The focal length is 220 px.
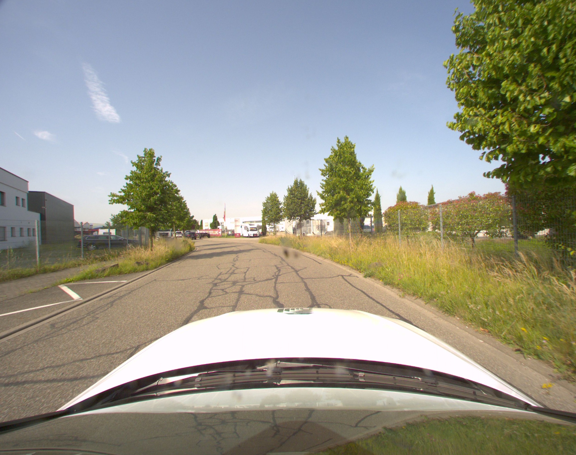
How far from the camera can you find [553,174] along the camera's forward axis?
2498mm

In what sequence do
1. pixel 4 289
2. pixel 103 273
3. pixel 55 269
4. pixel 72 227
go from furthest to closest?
1. pixel 72 227
2. pixel 55 269
3. pixel 103 273
4. pixel 4 289

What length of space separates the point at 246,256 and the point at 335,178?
20.0ft

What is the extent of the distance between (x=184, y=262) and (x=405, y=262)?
995cm

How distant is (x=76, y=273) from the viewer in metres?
8.22

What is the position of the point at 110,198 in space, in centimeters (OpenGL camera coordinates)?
(-863, 130, -1022)

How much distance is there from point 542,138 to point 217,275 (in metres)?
7.49

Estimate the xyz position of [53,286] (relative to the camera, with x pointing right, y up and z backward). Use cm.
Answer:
(-696, -174, -628)

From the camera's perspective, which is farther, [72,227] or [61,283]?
[72,227]

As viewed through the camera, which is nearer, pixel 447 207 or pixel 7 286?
pixel 7 286

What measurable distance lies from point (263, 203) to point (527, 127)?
76.1ft

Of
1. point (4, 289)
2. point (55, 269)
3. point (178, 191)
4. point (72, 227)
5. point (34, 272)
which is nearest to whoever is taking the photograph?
point (4, 289)

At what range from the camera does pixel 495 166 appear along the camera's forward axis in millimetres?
3218

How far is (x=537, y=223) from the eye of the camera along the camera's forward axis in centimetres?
550

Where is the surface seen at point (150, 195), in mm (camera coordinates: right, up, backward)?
(-7009, 1504, -10661)

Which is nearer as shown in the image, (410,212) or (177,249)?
(410,212)

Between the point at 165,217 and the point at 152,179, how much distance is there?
6.65 feet

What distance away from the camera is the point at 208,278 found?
675 centimetres

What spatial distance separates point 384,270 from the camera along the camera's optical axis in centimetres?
591

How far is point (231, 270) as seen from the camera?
786 centimetres

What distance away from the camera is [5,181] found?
958 inches

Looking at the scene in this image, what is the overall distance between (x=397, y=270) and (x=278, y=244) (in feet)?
48.5

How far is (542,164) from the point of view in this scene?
2.56 meters
